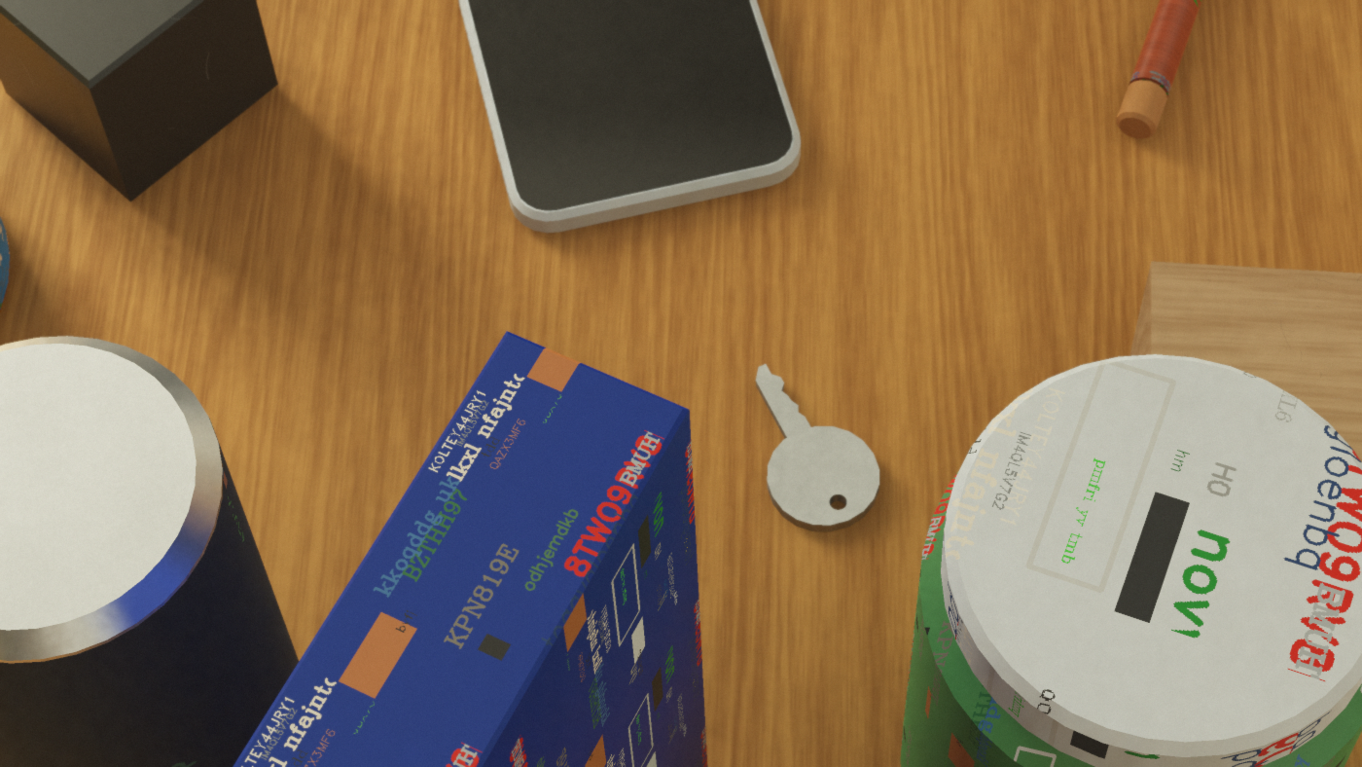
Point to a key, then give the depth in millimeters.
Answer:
(816, 466), 610 millimeters

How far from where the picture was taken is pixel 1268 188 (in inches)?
25.57

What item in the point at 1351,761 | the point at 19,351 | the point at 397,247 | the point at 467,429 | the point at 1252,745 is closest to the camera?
the point at 467,429

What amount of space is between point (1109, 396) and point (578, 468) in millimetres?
119

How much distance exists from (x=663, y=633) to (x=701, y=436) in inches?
5.81

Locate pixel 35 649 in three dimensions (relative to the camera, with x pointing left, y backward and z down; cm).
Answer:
(11.2, -46.5, 4.6)

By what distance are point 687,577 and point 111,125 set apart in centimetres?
22.7

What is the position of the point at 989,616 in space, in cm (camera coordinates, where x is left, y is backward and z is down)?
(-5.5, -47.3, 4.1)

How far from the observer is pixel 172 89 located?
640 mm

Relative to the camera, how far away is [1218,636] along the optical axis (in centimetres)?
47.0

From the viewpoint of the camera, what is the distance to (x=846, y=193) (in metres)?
0.652

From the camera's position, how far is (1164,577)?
0.476 m

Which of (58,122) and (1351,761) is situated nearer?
(1351,761)

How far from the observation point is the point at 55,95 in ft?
2.101

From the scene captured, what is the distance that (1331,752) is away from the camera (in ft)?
1.572

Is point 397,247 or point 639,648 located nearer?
point 639,648

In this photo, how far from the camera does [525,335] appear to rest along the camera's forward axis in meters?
0.634

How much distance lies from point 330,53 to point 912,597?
8.20 inches
